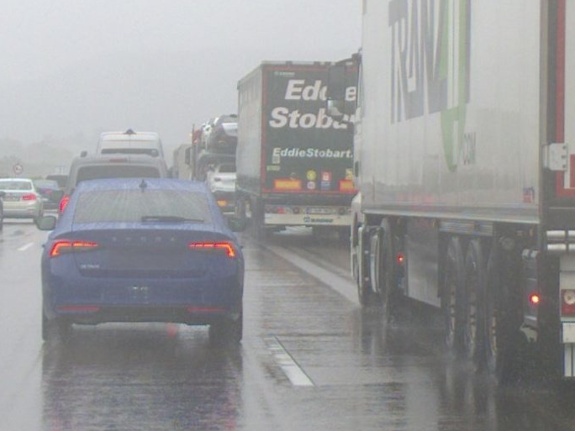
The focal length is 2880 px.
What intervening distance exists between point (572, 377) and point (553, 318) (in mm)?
363

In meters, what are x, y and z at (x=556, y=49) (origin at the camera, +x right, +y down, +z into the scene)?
(1.58, -0.98, 17.05)

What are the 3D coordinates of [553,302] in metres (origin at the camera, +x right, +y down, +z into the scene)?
(1.57, 0.51, 17.08)

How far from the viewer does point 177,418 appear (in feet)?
79.0

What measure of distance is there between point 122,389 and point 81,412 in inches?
15.4

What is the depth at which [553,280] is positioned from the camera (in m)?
17.1

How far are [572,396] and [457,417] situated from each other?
685 mm

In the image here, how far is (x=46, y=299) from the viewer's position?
24078 mm

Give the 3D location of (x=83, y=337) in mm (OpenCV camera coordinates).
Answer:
(-1708, 1017, 24067)

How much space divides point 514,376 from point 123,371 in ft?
24.7

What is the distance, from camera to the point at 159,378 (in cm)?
2403

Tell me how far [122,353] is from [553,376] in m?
7.54

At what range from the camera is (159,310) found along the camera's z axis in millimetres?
24133

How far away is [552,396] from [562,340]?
242 centimetres

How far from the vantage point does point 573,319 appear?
17133mm

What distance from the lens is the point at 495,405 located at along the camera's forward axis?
674 inches

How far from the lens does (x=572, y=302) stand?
56.2ft

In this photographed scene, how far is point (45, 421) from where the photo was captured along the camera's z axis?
23944mm
